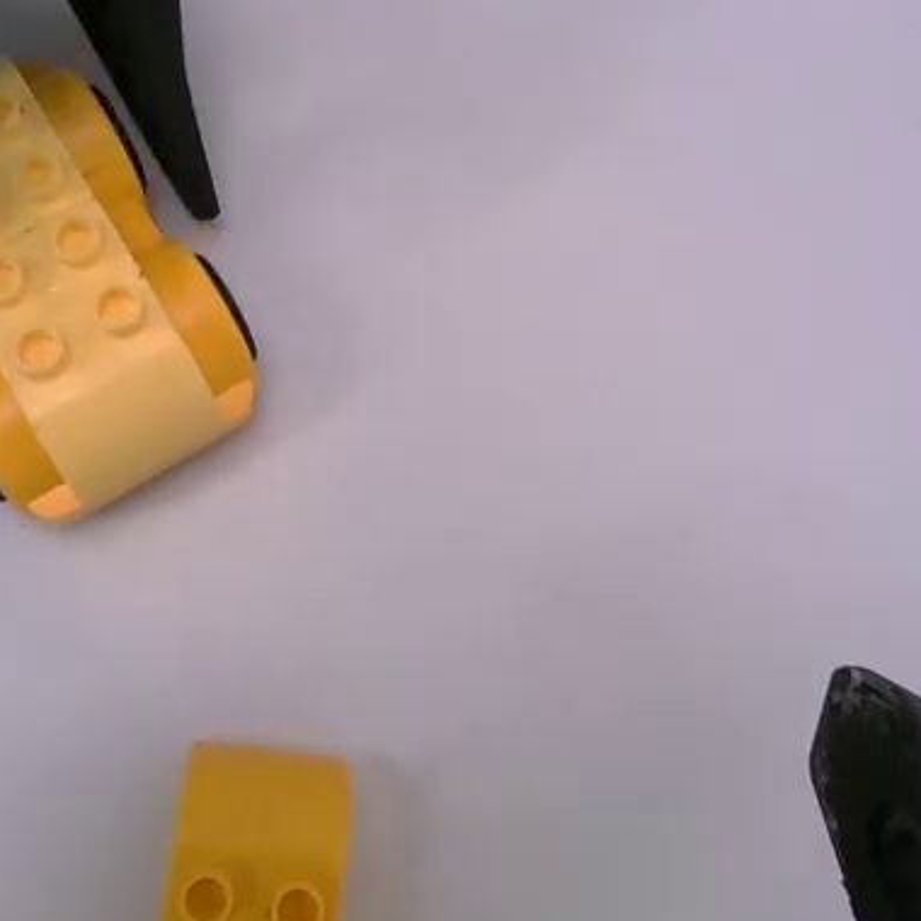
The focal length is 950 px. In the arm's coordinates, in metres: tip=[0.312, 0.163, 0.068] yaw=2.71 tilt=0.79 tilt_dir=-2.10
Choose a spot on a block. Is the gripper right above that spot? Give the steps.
Block: pixel (258, 834)
Spot straight below the gripper: (308, 718)
Error right in the image: about -0.010 m
Error up in the image: about -0.020 m
Image right, in the arm's axes = (cos(yaw), sin(yaw)) = (cos(2.71), sin(2.71)) = (-0.908, 0.418)
Image up, in the arm's axes = (-sin(yaw), cos(yaw)) = (-0.418, -0.908)
Move = error right * image right + error up * image up = -0.010 * (-0.908, 0.418) + (-0.020) * (-0.418, -0.908) = (0.017, 0.014) m
New position = tip + move = (0.312, 0.163) + (0.017, 0.014) = (0.329, 0.177) m
Distance to move = sqrt(0.017^2 + 0.014^2) = 0.022 m
Lined up (within 0.02 m)? 0.022 >= 0.02, so no
